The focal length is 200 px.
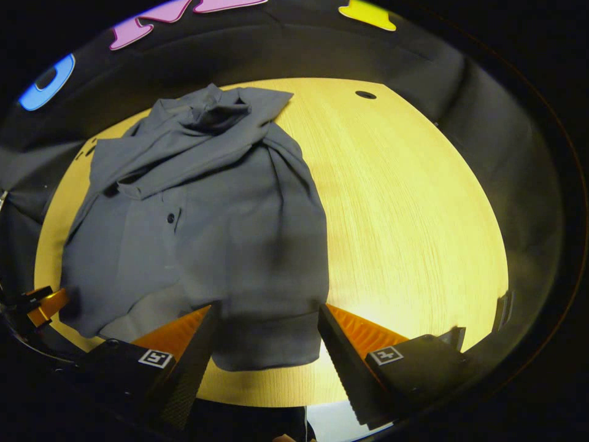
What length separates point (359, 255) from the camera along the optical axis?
0.660 feet

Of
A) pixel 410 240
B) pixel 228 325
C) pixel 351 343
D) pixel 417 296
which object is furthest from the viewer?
pixel 410 240

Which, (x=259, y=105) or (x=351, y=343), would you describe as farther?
(x=259, y=105)

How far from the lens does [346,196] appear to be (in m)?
0.238

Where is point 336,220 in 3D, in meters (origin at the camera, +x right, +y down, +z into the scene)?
(0.048, -0.001, 0.222)

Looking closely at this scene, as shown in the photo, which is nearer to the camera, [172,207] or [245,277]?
[245,277]

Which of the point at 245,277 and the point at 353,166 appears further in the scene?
the point at 353,166

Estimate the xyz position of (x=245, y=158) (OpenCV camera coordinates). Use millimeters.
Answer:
(-66, -100, 256)

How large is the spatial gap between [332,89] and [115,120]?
2.337 feet

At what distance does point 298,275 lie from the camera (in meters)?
0.183

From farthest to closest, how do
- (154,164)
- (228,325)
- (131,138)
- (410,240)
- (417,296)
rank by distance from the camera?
1. (131,138)
2. (154,164)
3. (410,240)
4. (417,296)
5. (228,325)

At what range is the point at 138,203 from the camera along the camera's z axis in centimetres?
22.2

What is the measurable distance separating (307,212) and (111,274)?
0.277m

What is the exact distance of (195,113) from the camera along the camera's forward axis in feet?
0.734

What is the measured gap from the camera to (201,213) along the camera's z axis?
0.702ft

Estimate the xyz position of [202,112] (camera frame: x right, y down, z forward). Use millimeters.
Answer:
(-124, -181, 219)

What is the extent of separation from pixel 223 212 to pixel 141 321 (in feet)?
0.601

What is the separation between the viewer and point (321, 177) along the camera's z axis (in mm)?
253

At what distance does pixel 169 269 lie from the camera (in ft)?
0.587

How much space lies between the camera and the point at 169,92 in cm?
37.0

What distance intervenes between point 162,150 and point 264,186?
7.49 inches

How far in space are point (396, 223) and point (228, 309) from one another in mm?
216

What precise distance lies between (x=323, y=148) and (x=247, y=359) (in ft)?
1.058
